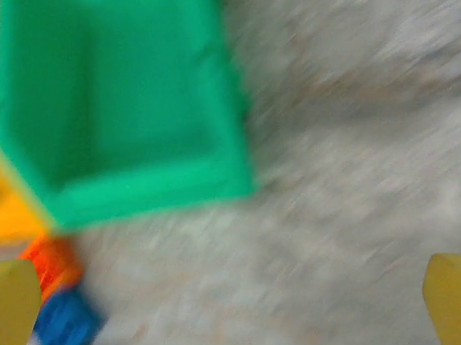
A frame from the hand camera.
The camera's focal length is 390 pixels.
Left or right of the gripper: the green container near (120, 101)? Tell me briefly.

Going by the photo, left.

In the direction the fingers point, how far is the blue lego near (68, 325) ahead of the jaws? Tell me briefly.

The blue lego near (68, 325): 8.4 centimeters.

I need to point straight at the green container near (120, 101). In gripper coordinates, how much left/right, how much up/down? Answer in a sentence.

Shift 7.4 centimeters to the left and 2.6 centimeters down.

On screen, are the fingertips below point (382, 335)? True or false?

False.

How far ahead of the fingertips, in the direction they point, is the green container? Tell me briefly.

About 18.1 centimeters along the axis.

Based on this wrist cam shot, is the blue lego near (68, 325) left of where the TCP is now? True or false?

true

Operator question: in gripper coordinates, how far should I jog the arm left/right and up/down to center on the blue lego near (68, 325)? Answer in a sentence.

The sideways and vertical offset from the gripper's axis to the blue lego near (68, 325) is 9.1 centimeters to the left and 12.5 centimeters down.

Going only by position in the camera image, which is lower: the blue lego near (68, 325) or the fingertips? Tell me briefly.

In the camera image, the blue lego near (68, 325) appears lower than the fingertips.

